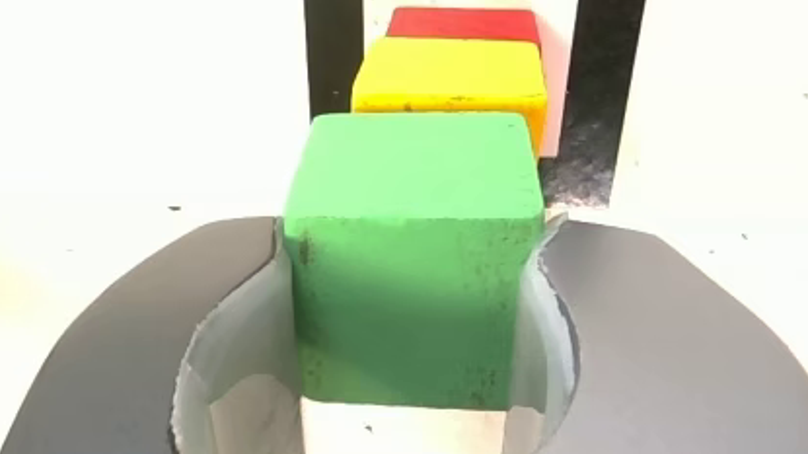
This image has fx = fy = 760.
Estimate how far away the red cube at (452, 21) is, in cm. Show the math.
Actual size ~ 4.2 cm
Edge pixels: (391, 17), (542, 29)
Apparent size = sqrt((542 - 391)**2 + (29 - 17)**2) = 151 px
Depth = focal length * actual size / apparent size = 760 * 4.2 / 151 = 21.1 cm
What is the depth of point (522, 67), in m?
0.167
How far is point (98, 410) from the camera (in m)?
0.082
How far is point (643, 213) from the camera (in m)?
0.247
